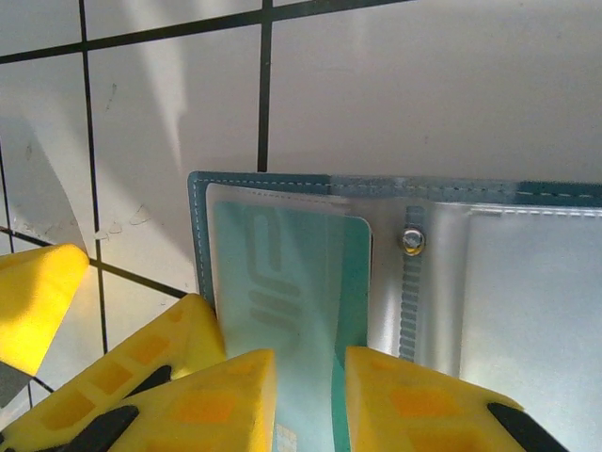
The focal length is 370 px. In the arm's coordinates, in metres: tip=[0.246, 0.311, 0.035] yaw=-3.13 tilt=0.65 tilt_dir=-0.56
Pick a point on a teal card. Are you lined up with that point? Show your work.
Teal card: at (292, 273)
Where the gripper would land if it went straight down: (330, 350)
Error right in the picture ~ -0.011 m
Error up in the picture ~ 0.021 m
Picture right, in the arm's axes = (cos(yaw), sin(yaw)) = (cos(-3.13), sin(-3.13)) = (-1.000, -0.012)
Picture up, in the arm's axes = (-sin(yaw), cos(yaw)) = (0.012, -1.000)
Move = error right * picture right + error up * picture up = -0.011 * (-1.000, -0.012) + 0.021 * (0.012, -1.000) = (0.011, -0.021) m
Target = tip + move = (0.246, 0.311) + (0.011, -0.021) = (0.257, 0.290) m
Length of the move = sqrt(0.011**2 + (-0.021)**2) = 0.024 m
Lined up (within 0.02 m)? 0.024 >= 0.02, so no
